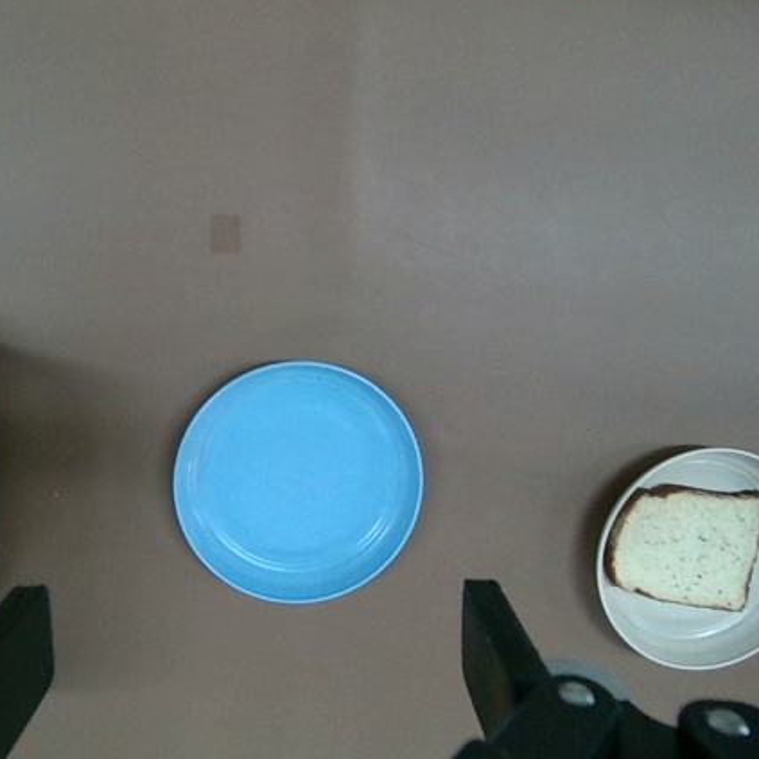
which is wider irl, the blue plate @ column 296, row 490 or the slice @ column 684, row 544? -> The blue plate
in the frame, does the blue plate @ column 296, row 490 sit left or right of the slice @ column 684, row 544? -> Left
